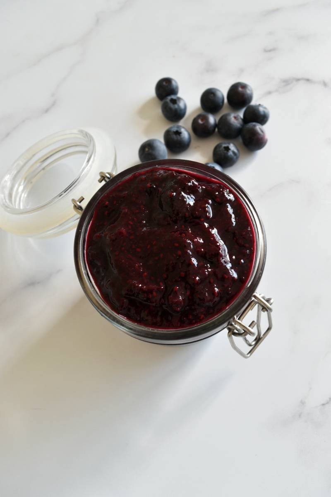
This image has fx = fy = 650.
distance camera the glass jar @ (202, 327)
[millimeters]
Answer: 331
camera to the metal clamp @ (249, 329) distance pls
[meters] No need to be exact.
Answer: 0.34
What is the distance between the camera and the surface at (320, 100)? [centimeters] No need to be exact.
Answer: 48
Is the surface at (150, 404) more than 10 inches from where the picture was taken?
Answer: Yes
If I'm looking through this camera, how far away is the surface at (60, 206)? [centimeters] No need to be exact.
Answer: 41
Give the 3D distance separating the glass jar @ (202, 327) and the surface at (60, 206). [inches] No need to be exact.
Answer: 5
